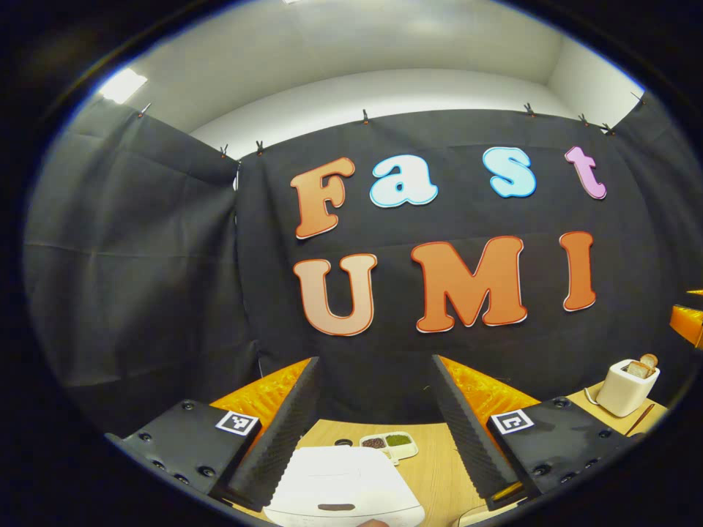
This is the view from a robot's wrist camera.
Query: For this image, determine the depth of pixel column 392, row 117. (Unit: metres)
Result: 0.854m
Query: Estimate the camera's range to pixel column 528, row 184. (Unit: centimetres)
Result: 59.0cm
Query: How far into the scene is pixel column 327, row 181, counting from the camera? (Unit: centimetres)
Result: 91.0cm
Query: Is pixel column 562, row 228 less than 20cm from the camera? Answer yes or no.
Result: no
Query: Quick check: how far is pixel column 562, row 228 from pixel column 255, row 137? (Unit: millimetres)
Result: 1743mm
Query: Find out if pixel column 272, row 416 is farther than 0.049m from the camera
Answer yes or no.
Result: yes
